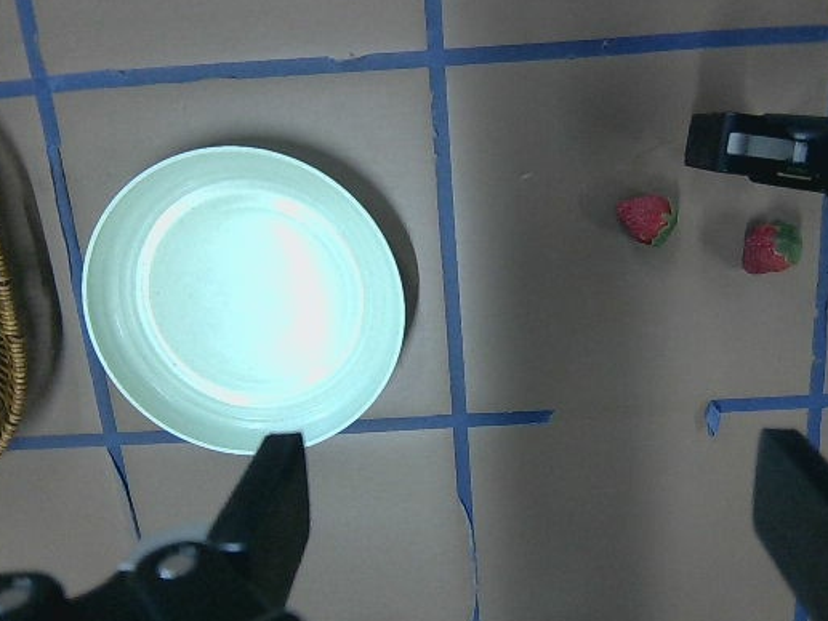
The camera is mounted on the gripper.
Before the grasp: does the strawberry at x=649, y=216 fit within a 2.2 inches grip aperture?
yep

